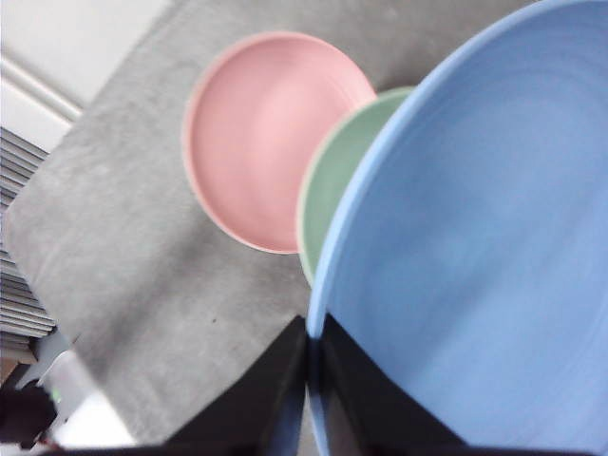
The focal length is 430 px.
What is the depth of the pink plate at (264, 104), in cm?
38.7
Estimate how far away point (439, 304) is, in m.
0.156
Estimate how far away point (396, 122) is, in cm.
10.2
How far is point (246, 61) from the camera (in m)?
0.387
